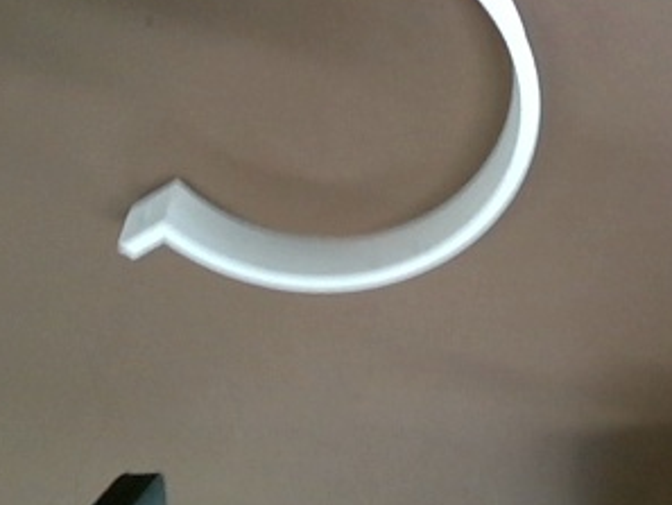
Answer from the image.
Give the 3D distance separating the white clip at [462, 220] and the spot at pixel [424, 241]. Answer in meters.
about 0.019 meters
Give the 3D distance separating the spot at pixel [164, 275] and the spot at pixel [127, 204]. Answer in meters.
about 0.037 meters
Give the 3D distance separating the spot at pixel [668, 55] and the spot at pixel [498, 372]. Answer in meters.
about 0.177 meters
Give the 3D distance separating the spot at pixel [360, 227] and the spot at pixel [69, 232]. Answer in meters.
about 0.117 meters
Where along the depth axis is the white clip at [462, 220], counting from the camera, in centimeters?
about 34.8 centimeters
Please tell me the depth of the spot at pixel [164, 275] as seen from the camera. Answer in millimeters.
about 389 millimeters
